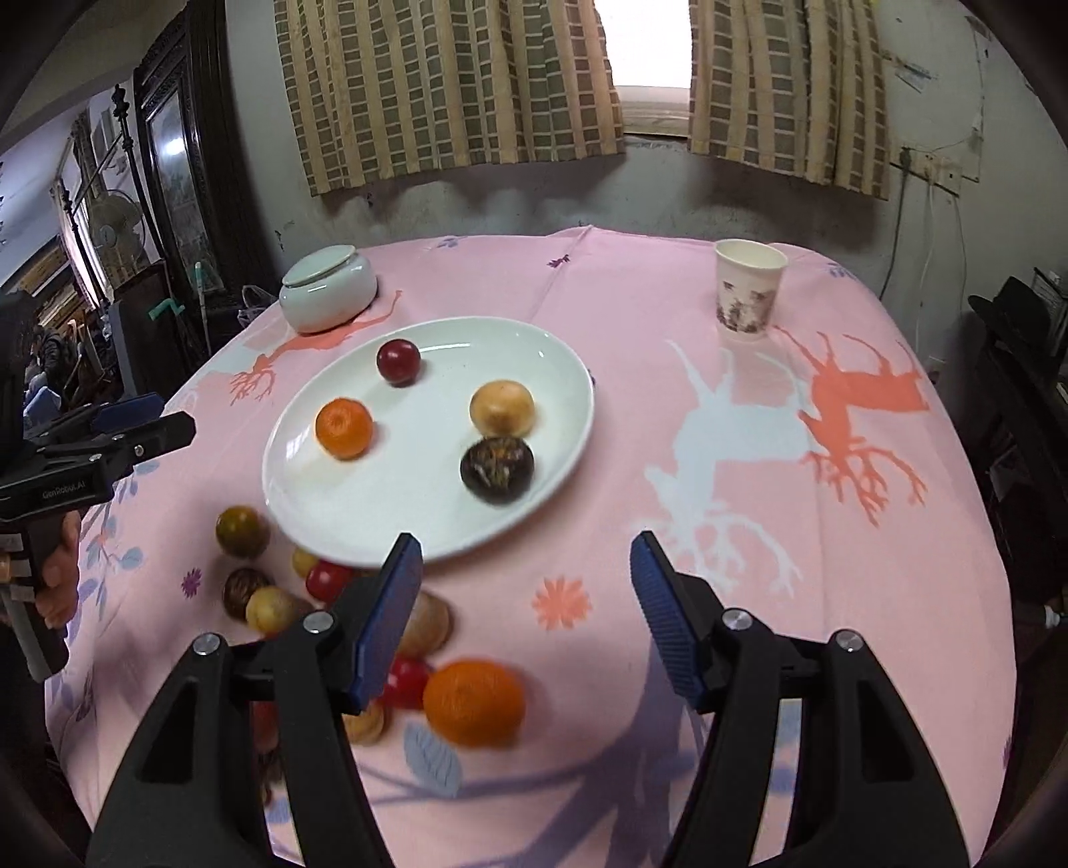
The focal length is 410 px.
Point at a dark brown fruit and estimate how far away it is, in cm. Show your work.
Position in the image: (497, 469)
Opposite edges: (460, 471), (534, 471)
Span in pixels = 534 - 460 = 74 px
Physical span ≈ 4.5 cm
Distance from the camera = focal length × physical span / span in pixels = 410 × 4.5 / 74 = 24.9 cm
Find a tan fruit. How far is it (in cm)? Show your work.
Position in the image: (501, 407)
Opposite edges: (469, 407), (535, 408)
Span in pixels = √((535 - 469)² + (408 - 407)²) = 66 px
Physical span ≈ 4.6 cm
Distance from the camera = focal length × physical span / span in pixels = 410 × 4.6 / 66 = 28.6 cm
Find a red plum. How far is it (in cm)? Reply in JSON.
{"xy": [398, 360], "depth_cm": 33.8}
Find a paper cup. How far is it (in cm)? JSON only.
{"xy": [747, 299], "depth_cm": 31.5}
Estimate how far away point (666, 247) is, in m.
0.497
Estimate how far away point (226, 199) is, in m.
0.944
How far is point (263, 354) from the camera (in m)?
0.460
